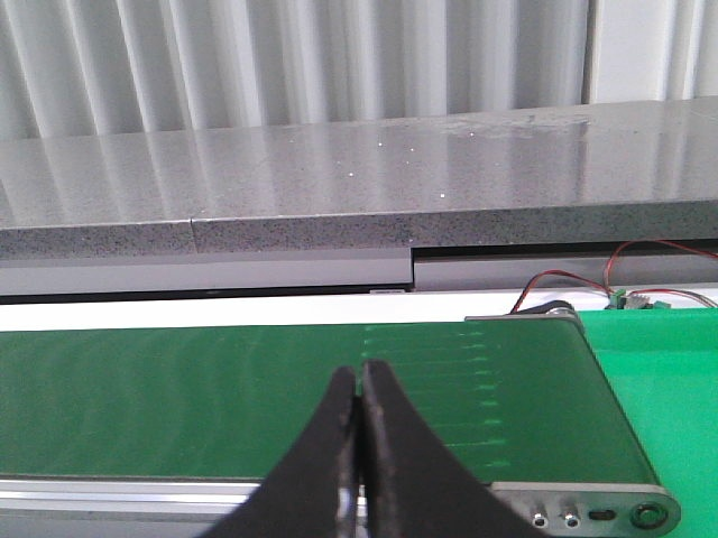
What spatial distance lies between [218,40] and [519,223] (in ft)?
2.42

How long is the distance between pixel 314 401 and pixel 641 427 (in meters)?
0.22

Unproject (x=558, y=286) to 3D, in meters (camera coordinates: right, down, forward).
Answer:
(0.210, 0.031, 0.574)

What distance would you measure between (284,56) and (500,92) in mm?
408

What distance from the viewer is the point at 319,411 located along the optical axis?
9.2 centimetres

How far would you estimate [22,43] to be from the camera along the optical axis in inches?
41.23

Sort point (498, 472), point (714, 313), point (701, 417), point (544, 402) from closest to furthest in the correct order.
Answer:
point (498, 472) < point (544, 402) < point (701, 417) < point (714, 313)

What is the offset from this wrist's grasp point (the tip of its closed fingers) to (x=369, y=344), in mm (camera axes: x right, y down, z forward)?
(7, 28, 259)

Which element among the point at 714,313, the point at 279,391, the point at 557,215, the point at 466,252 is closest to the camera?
the point at 279,391

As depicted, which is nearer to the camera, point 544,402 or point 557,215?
point 544,402

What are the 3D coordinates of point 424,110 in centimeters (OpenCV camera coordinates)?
(13.0, -27.4, 104.1)

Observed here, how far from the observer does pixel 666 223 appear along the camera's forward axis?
1.717 ft

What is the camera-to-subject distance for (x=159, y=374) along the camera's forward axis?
1.190 feet

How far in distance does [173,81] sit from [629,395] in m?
0.97

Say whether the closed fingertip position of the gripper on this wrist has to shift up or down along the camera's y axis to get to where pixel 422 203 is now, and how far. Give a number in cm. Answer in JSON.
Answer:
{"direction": "up", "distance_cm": 8.6}

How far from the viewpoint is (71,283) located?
633 mm

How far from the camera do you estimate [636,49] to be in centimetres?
96.7

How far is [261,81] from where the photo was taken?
103.6 centimetres

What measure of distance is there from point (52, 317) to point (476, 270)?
0.46m

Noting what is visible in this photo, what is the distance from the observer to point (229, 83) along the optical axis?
1050mm

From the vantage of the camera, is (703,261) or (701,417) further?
(703,261)

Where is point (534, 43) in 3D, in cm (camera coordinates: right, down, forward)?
(31.8, -37.8, 98.7)

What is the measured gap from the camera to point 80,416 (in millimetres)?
329

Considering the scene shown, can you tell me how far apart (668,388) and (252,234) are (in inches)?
15.47

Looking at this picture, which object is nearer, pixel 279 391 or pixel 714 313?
pixel 279 391

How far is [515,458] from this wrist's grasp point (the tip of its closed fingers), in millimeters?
182

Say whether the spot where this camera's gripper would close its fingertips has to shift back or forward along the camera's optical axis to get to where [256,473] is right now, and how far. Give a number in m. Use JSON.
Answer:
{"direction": "forward", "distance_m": 0.159}
